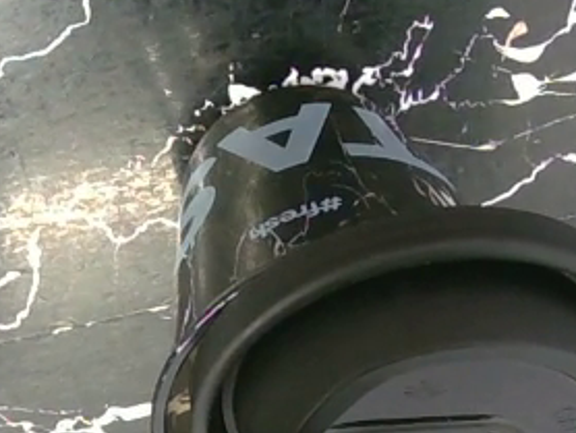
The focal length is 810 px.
Distance, the spot at (144, 338) to the spot at (212, 56) (centimetres)?
=> 9.6 centimeters.
Guess how far the spot at (390, 318) is from the lens. Use centimetres.
=> 12.5 centimeters.
How far is the spot at (570, 384) from where the picture was taken (centimetres)?
=> 13.5 centimeters.
Is the spot at (144, 338) located more distant from the camera compared to the spot at (212, 56)? Write 1 for yes and 0 for no.
=> 1
